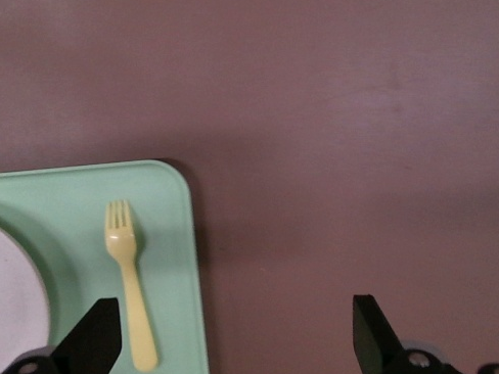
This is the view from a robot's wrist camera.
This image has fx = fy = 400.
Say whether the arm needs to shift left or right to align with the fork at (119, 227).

left

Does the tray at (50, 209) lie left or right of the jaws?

left

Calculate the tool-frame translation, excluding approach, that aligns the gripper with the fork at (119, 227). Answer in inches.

left: 4.5, down: 0.9

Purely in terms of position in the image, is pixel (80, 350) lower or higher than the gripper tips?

lower

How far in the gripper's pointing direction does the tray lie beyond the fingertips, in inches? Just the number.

7.5

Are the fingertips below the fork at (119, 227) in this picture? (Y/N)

Y

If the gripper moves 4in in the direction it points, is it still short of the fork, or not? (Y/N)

Y

